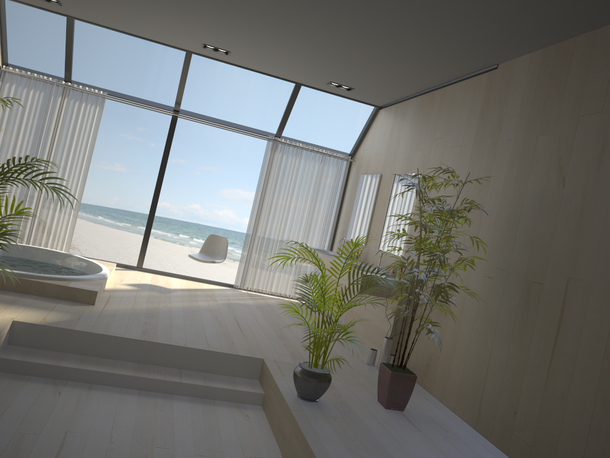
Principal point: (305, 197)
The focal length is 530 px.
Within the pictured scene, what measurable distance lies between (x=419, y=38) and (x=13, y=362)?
12.3 feet

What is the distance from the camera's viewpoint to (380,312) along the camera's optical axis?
5152mm

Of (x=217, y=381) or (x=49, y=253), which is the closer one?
(x=217, y=381)

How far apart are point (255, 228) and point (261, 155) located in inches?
412

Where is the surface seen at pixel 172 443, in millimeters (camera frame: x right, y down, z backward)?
(-761, 1410, -3026)

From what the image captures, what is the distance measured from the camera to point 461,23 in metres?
3.76

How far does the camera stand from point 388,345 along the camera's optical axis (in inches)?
180

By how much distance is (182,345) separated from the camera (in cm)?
403

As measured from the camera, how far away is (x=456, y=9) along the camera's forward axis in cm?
356

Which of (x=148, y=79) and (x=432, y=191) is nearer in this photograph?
(x=432, y=191)

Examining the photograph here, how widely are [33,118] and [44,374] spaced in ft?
12.5

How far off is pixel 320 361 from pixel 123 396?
1.65 meters

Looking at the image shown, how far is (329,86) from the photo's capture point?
20.9 ft

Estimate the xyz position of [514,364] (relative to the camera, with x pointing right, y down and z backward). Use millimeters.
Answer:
(1355, 1075, -3404)

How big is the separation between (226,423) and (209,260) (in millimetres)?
3003

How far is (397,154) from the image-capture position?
599 cm

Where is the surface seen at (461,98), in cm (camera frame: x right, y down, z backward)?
(144, -91, -485)

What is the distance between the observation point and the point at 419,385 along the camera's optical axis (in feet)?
14.5

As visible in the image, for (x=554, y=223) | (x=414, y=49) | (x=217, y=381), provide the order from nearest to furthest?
(x=554, y=223), (x=217, y=381), (x=414, y=49)

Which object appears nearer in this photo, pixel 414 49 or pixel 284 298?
pixel 414 49

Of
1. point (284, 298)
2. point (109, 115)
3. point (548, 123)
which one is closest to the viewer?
point (548, 123)

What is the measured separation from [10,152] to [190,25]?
2.85 meters

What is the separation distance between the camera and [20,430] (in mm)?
2787
